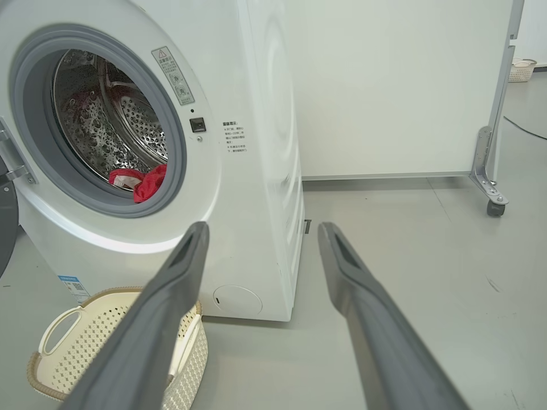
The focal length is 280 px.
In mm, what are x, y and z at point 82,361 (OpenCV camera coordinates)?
(-393, 323, 522)

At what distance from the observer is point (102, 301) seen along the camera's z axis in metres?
0.579

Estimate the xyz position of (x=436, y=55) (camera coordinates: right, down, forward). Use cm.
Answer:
(45.8, -42.1, 84.5)

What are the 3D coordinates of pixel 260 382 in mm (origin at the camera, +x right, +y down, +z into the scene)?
(-25, 349, 527)

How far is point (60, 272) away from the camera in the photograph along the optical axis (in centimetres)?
64.6

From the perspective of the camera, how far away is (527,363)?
511mm

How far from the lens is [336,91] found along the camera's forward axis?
0.937 meters

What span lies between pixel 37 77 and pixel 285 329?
687 mm

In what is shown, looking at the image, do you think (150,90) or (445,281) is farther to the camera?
(445,281)

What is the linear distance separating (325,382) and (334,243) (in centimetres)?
52.5

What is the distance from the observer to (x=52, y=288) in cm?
84.2

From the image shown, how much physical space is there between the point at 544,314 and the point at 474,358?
0.679ft

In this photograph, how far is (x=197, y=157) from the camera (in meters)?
0.454

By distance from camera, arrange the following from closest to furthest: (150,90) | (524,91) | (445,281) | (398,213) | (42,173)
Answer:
1. (150,90)
2. (42,173)
3. (445,281)
4. (398,213)
5. (524,91)

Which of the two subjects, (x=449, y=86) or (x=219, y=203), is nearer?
(x=219, y=203)

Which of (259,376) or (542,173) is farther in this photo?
(542,173)

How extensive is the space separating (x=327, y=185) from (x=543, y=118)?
4.304 feet

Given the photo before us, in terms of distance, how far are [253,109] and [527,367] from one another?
661 millimetres

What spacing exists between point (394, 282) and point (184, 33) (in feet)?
2.270

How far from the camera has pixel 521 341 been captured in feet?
1.801

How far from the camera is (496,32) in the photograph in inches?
31.24

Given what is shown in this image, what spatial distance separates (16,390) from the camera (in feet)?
1.767

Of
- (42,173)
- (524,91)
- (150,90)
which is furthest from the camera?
(524,91)
